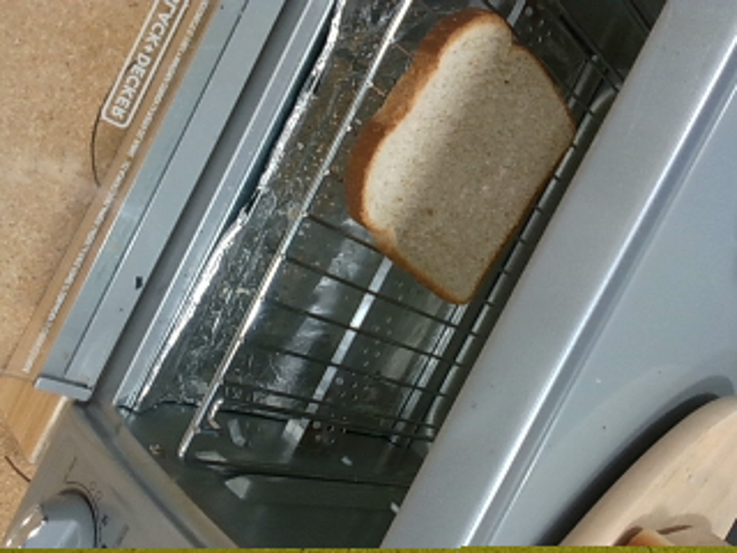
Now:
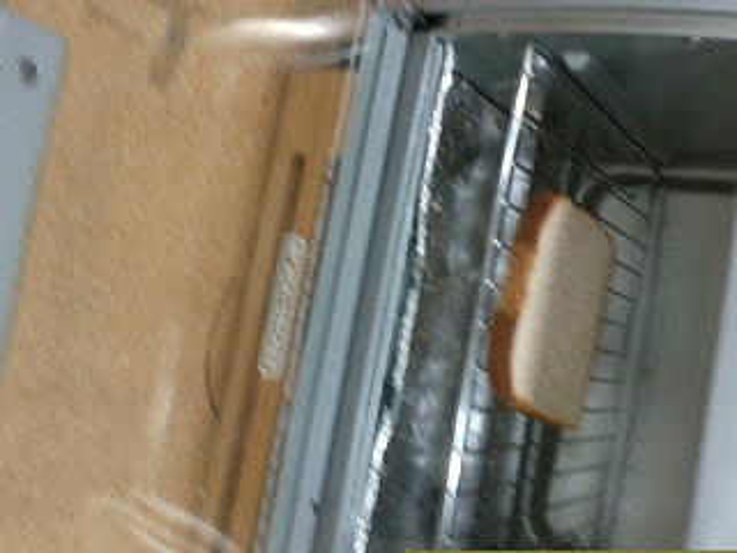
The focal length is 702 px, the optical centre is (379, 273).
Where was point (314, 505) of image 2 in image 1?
[138, 280]
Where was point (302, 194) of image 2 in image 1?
out of view
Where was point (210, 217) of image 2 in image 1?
out of view
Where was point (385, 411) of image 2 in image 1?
[242, 211]
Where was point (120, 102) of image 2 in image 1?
out of view
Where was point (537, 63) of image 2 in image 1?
out of view
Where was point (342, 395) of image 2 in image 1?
[201, 181]
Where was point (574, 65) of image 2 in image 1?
out of view
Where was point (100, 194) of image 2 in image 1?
out of view
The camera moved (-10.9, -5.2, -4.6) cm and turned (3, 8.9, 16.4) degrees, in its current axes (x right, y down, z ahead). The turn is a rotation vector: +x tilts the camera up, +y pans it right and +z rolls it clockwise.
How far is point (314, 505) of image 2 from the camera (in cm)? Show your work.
Same point in image 1: (138, 280)
Lens distortion: small
With the camera's turn undone = (138, 280) rotated by (-3, -8.9, -16.4) degrees = (27, 407)
Parallax in x = 27 - 314 = -287 px
Pixels from centre = 27 - 379 = -352 px
Depth = (focal length * move right - pixels from centre * move ahead) / parallax = (702 * (-10.9) - (-352) * (-4.6)) / (-287) = (-7651.8 - 1619.2) / (-287) = -9271 / (-287) = 32.3 cm
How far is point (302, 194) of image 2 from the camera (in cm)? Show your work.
Same point in image 1: out of view, so can't triangulate
Estimated depth: about 35.8 cm
